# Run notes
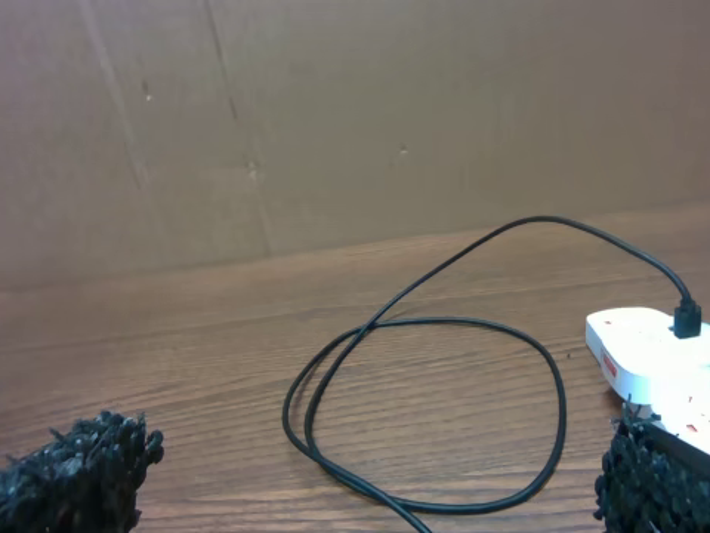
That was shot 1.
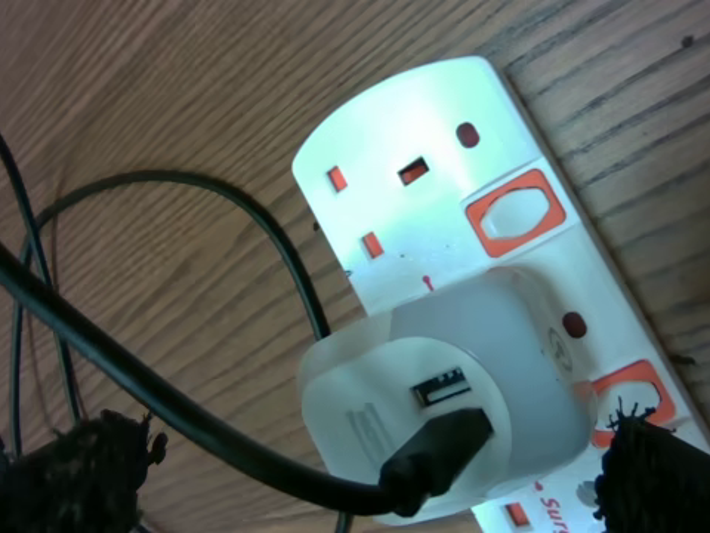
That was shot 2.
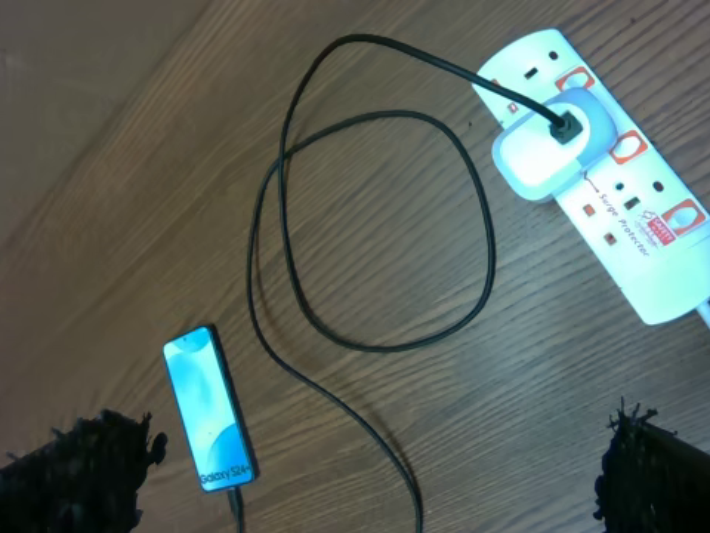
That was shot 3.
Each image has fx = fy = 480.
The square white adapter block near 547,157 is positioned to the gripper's right.
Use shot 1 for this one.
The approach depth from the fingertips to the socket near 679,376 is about 157 millimeters.
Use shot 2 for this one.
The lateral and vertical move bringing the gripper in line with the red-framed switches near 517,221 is 35 millimeters to the right and 30 millimeters up.
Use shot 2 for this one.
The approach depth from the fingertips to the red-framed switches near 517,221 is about 44 millimeters.
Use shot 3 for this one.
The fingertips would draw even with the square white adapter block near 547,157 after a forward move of 217 millimeters.
